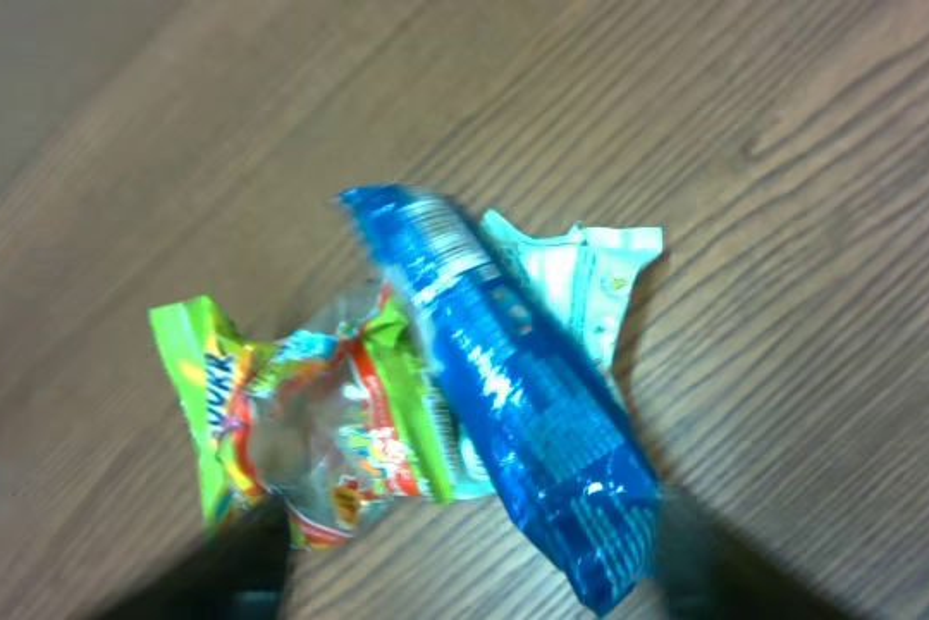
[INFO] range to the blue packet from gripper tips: 101 millimetres
